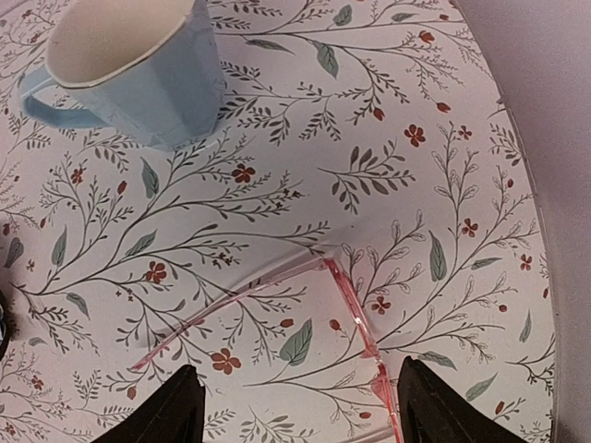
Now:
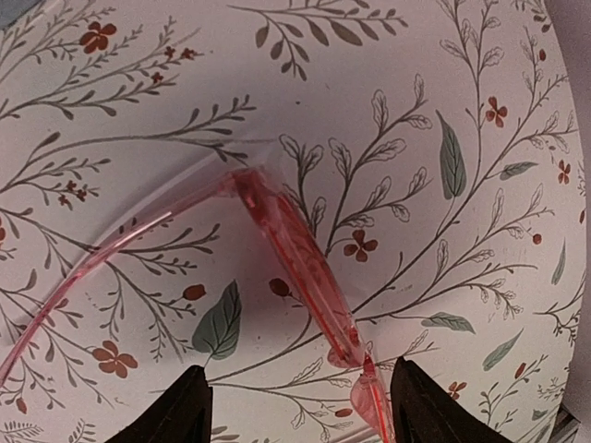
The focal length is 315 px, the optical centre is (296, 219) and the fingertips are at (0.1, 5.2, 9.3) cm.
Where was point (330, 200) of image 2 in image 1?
[365, 279]
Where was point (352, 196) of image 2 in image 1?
[377, 277]
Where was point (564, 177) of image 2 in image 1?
[526, 266]
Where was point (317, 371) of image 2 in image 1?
[351, 380]
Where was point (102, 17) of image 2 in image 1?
[245, 162]
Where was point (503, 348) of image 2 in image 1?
[481, 385]
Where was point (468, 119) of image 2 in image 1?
[449, 234]
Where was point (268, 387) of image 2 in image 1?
[320, 388]
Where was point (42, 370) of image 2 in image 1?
[164, 366]
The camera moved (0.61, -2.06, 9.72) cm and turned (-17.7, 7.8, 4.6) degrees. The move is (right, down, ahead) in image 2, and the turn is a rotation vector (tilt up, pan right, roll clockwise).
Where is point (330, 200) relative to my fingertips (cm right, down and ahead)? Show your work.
Match in image 1: (365, 279)
Lens distortion: small
Corrected for the turn = (365, 279) rotated by (17.7, -7.8, -4.6) degrees = (321, 177)
Parallax in y = 177 - 200 = -23 px
Pixels from centre = 177 - 219 = -42 px
Depth = (focal length · move down - pixels from centre · move ahead) / parallax = (315 · (-2.06) - (-42) · 9.72) / (-23) = (-648.9 - (-408.24)) / (-23) = -240.66 / (-23) = 10.5 cm
Right of the camera = (x - centre x) · depth / focal length = (330 - 296) · 10.5 / 315 = 1.1 cm
Down from the camera = (y - centre y) · depth / focal length = (200 - 219) · 10.5 / 315 = -0.6 cm
Offset = (right, down, depth) - fingertips = (1.1, -0.6, 10.5) - (0.1, 5.2, 9.3) = (1.0, -5.8, 1.2) cm
Is that point where the fingertips would close? no
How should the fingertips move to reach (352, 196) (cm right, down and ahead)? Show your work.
Match in image 1: (377, 277)
Lens distortion: too large to triangulate
Depth by eye ≈ 11.1 cm
Right of the camera = (x - centre x) · depth / focal length = (352 - 296) · 11.1 / 315 = 2.0 cm
Down from the camera = (y - centre y) · depth / focal length = (196 - 219) · 11.1 / 315 = -0.8 cm
Offset = (right, down, depth) - fingertips = (2.0, -0.8, 11.1) - (0.1, 5.2, 9.3) = (1.9, -6.0, 1.8) cm
Is that point where the fingertips would close? no
